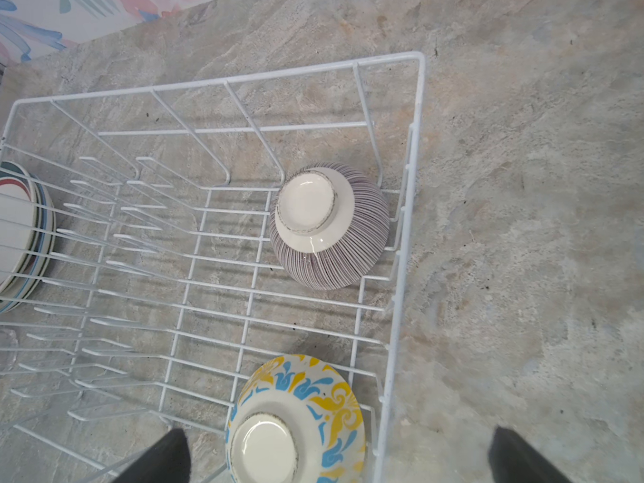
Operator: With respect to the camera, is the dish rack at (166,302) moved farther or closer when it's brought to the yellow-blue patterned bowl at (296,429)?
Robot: Closer.
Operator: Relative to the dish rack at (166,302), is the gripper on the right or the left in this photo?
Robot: Right.
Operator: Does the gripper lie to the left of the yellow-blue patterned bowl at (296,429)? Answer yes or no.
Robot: No.
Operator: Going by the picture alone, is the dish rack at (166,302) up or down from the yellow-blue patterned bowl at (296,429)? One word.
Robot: Up.
